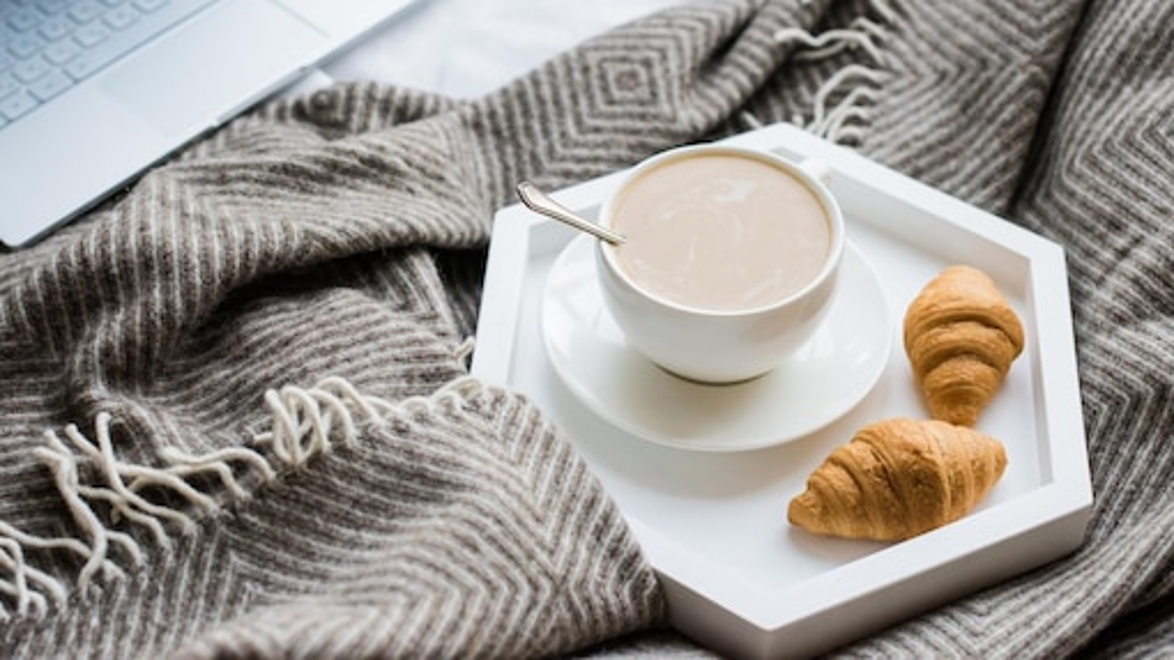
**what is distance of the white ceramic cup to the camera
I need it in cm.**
104.6

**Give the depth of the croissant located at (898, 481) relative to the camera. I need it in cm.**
101.2

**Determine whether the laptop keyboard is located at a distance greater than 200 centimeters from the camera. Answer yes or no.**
no

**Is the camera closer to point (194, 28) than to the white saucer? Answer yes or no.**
no

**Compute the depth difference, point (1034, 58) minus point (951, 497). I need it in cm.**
16.9

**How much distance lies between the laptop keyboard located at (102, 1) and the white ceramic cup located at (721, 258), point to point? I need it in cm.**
42.6

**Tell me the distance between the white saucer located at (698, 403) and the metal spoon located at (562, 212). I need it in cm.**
10.0

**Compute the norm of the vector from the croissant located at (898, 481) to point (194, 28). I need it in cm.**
47.5

